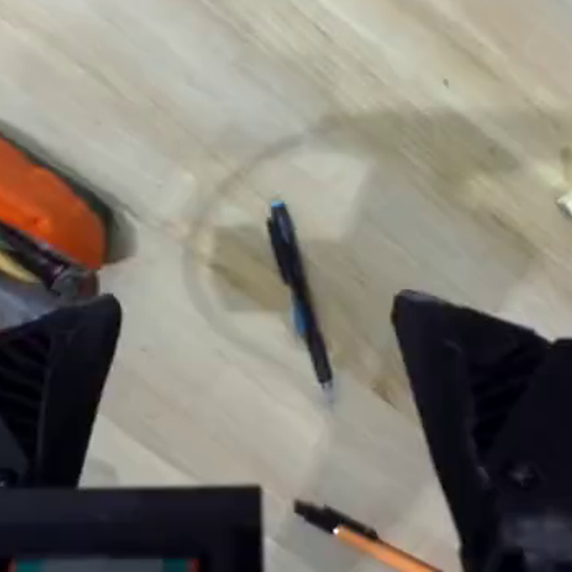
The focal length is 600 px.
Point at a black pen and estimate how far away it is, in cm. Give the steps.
Pixel: (280, 221)
Edge pixels: (273, 203), (327, 401)
Apparent span = √((327 - 273)² + (401 - 203)²) = 205 px
Actual span ≈ 14.6 cm
Depth = focal length × actual span / apparent span = 600 × 14.6 / 205 = 42.7 cm
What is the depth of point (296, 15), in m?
0.387
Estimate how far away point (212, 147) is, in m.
0.404
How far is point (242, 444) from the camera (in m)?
0.438
